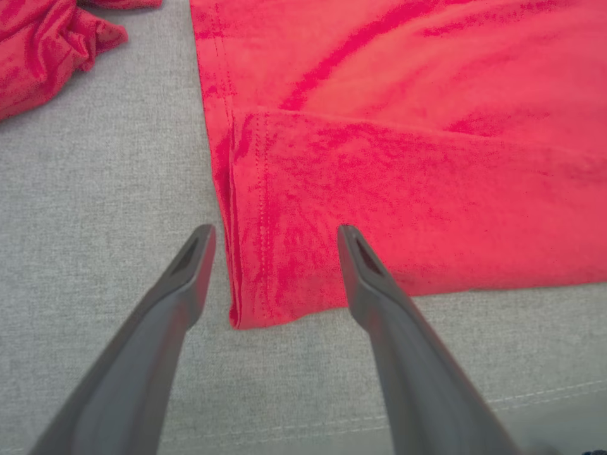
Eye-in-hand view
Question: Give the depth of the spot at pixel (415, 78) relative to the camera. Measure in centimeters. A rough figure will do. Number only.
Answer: 20

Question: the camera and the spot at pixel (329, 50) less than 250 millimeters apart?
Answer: yes

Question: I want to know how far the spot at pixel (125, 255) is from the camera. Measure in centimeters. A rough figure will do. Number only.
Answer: 15

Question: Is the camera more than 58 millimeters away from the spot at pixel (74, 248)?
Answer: yes

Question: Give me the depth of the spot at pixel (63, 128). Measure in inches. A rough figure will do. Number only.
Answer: 6

